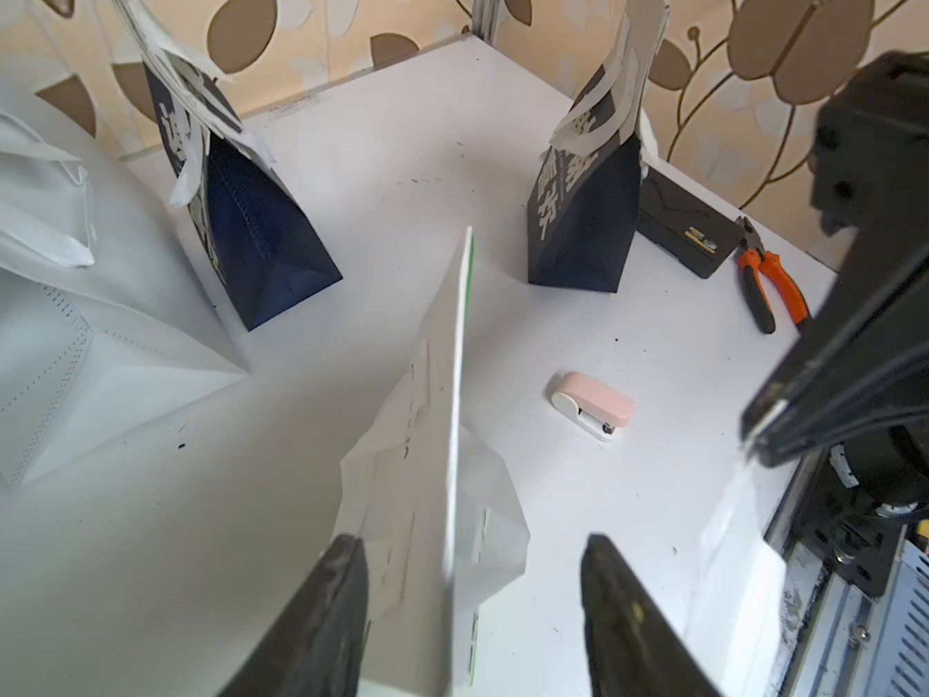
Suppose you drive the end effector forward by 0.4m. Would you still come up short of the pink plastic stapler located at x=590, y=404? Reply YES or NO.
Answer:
NO
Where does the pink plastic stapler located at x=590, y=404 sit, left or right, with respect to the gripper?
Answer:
right
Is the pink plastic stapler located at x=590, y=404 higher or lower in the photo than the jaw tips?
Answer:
higher
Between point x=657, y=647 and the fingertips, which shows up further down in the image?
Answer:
point x=657, y=647
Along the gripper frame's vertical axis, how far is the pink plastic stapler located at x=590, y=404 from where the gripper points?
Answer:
down by 0.167m
